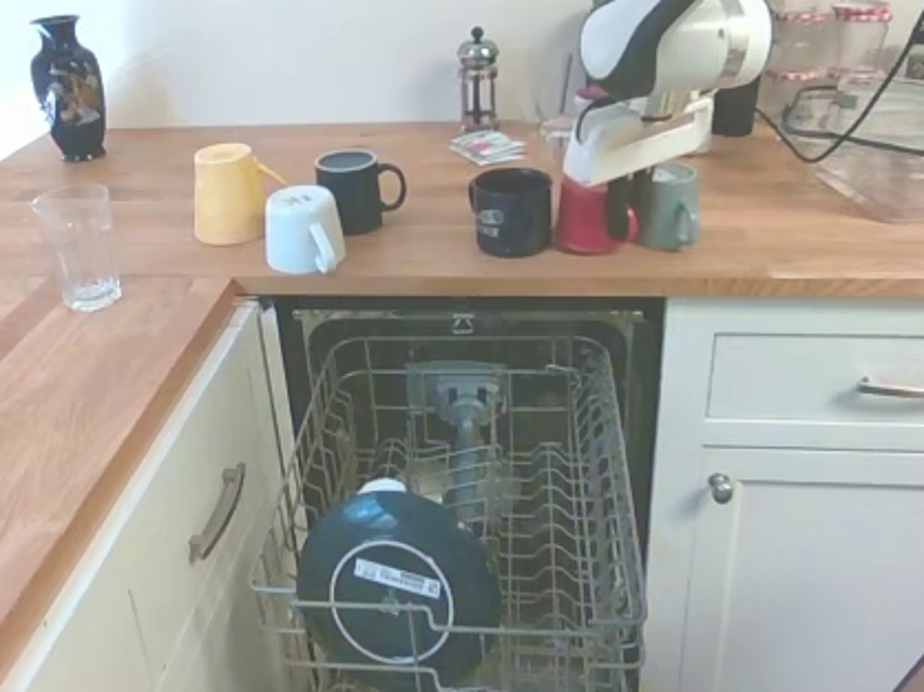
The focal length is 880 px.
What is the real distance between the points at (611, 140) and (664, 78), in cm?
14.7
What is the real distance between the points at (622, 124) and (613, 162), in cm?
4.3
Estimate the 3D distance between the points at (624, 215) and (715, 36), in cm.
27.9
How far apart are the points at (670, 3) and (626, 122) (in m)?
0.223
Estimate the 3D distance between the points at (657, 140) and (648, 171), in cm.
4.4
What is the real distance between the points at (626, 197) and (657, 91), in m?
0.216
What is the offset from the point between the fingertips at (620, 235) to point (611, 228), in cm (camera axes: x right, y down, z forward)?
-1.2, -0.8, -0.5
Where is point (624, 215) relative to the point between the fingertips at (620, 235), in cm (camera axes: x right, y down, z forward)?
-0.4, -2.3, -3.4
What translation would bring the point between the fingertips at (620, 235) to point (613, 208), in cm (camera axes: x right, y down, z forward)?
-1.4, -3.1, -2.4
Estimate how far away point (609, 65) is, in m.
0.790
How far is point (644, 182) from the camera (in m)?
1.009
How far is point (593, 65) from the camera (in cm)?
80.6
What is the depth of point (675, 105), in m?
0.921
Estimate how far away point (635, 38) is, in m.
0.760
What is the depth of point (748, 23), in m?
0.794
